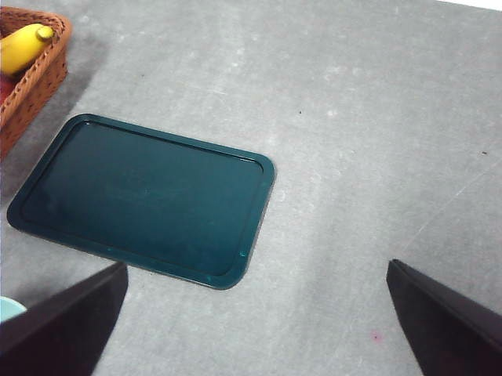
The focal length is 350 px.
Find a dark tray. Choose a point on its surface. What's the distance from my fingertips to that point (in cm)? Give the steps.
Where the fingertips would meet: pixel (260, 271), depth ≈ 12.3 cm
Dark tray: pixel (149, 197), depth ≈ 39.9 cm
Ahead = object depth − fingertip depth = 39.9 − 12.3 = 27.6 cm
Right of the fingertips ≈ -12.2 cm
Down from the fingertips ≈ -1.8 cm
Distance = √(ahead² + right² + down²) = √(27.6² + (-12.2)² + (-1.8)²) = 30.2 cm
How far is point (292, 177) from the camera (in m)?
0.415
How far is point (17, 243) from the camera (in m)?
0.376
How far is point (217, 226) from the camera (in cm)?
38.0
